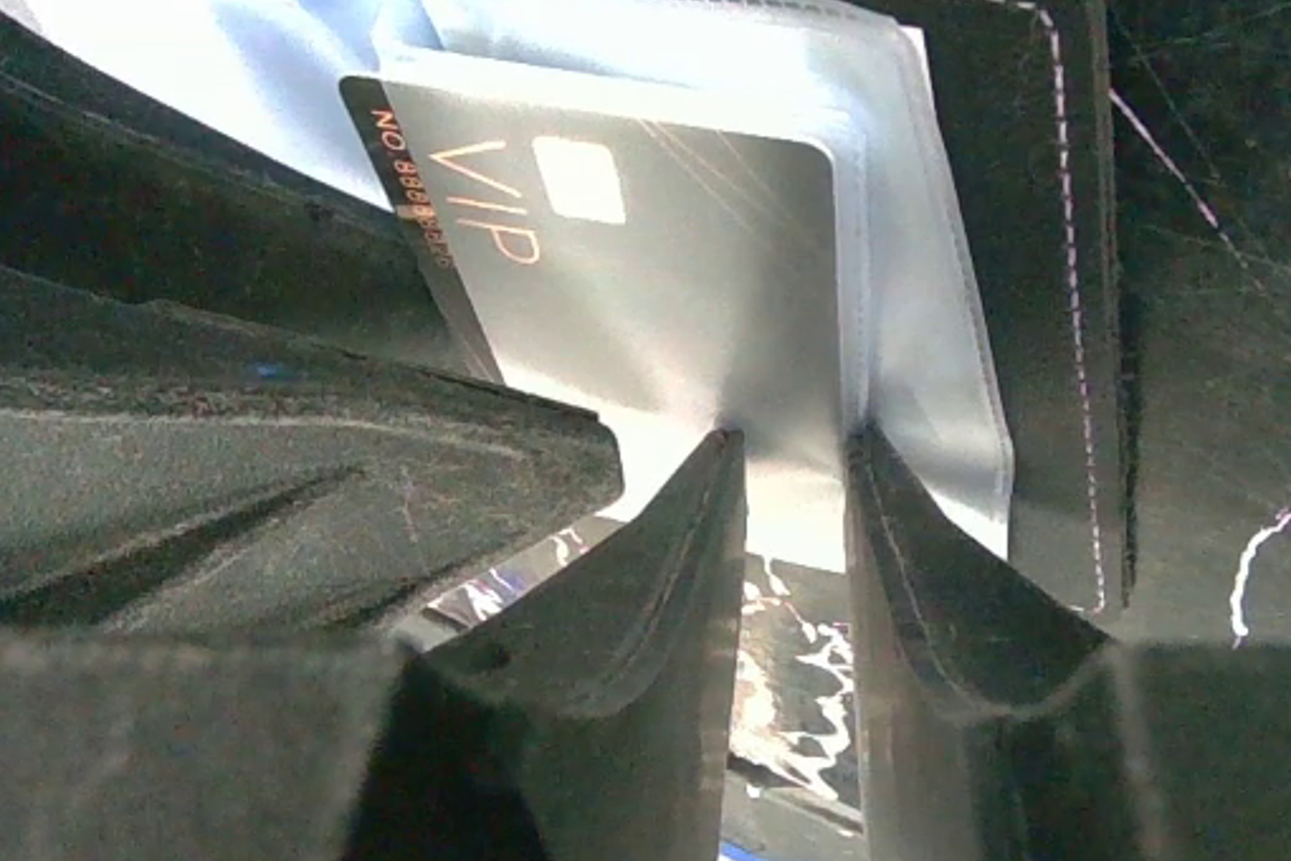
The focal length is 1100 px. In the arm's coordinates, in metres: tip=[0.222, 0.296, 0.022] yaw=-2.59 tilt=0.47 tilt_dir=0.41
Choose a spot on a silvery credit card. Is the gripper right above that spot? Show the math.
Silvery credit card: at (641, 234)
Spot straight below the gripper: (778, 388)
Offset right in the picture ≈ -0.008 m
Offset up in the picture ≈ 0.038 m
Picture right, in the arm's axes = (cos(yaw), sin(yaw)) = (cos(-2.59), sin(-2.59)) = (-0.852, -0.524)
Picture up, in the arm's axes = (-sin(yaw), cos(yaw)) = (0.524, -0.852)
Move = offset right × picture right + offset up × picture up = -0.008 × (-0.852, -0.524) + 0.038 × (0.524, -0.852) = (0.027, -0.028) m
Target = tip + move = (0.222, 0.296) + (0.027, -0.028) = (0.249, 0.268) m
Distance to move = √(0.027² + (-0.028)²) = 0.039 m
Lined up (within 0.02 m)? 0.039 ≥ 0.02, so no
